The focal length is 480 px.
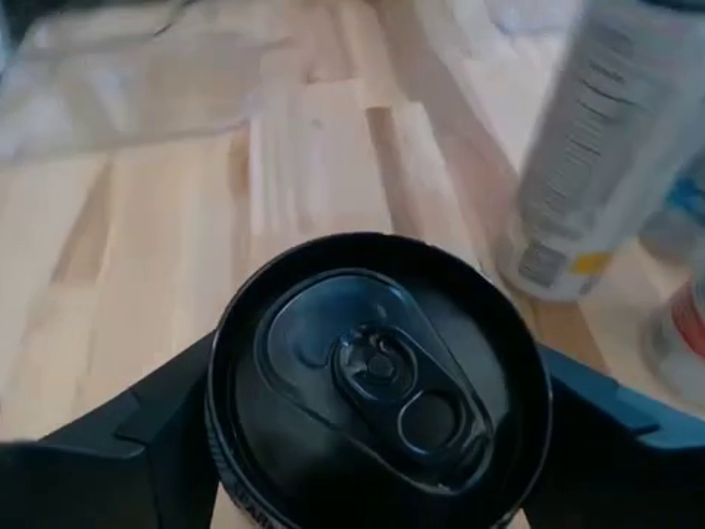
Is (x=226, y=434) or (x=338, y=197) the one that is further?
(x=338, y=197)

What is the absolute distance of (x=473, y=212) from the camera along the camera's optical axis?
302mm

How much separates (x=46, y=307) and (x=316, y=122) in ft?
0.733

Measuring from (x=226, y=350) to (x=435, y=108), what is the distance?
32.4 cm

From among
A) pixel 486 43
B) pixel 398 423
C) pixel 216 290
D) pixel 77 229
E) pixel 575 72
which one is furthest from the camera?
pixel 486 43

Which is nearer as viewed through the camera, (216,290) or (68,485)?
(68,485)

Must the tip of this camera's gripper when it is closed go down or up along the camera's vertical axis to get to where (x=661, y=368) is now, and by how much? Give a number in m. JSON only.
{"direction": "down", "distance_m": 0.029}

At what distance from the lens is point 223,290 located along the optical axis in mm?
274

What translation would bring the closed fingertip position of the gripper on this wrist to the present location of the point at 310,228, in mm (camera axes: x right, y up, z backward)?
(-29, 41, -189)

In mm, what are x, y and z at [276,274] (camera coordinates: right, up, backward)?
(-14, -2, -84)

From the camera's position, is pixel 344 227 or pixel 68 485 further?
pixel 344 227

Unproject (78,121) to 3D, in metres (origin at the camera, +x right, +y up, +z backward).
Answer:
(-0.226, 0.118, -0.373)

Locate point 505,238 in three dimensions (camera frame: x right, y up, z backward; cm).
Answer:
(8.1, 1.4, -25.9)

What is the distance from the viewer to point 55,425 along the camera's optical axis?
0.751 feet

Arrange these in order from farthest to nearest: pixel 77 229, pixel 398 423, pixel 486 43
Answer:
1. pixel 486 43
2. pixel 77 229
3. pixel 398 423

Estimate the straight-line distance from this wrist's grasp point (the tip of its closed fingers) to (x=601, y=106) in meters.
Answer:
0.121

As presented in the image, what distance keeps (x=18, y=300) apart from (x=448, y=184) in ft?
0.917

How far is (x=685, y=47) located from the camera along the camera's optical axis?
5.54 inches

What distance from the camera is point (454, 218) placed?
30.0 cm

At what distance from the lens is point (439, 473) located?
0.235ft

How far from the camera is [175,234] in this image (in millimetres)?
299

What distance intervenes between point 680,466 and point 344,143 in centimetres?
31.2

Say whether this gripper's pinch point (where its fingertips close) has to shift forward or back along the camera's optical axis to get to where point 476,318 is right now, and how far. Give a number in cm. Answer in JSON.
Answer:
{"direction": "back", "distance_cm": 2.3}

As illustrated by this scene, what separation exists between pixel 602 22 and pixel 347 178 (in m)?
0.192

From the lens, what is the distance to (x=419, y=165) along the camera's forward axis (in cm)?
32.8

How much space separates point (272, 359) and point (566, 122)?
14.9 cm

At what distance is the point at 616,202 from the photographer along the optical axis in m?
0.192
